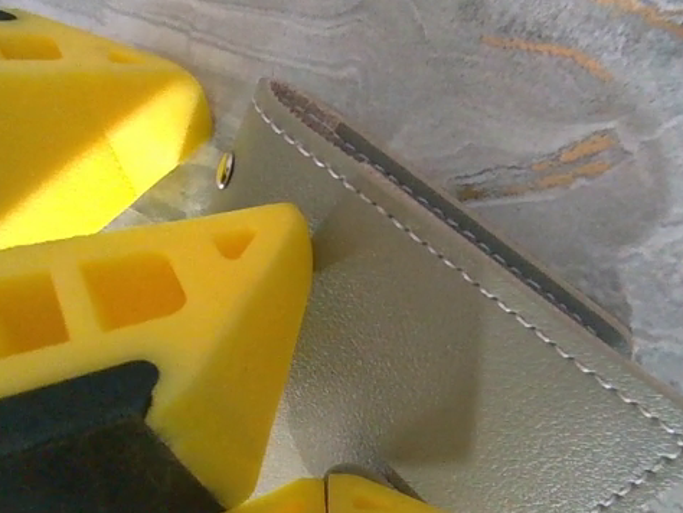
distance camera to the point at (61, 41): 10.0 centimeters.
the point at (250, 392) z-depth: 6.9 centimeters.
the point at (177, 56) or the point at (647, 228) in front: The point at (647, 228).
the point at (211, 296) / the point at (177, 56) distance: 6.8 centimeters.
the point at (212, 61) minus the point at (564, 294) depth: 2.7 centimeters.
camera range to the point at (211, 296): 6.3 centimeters.
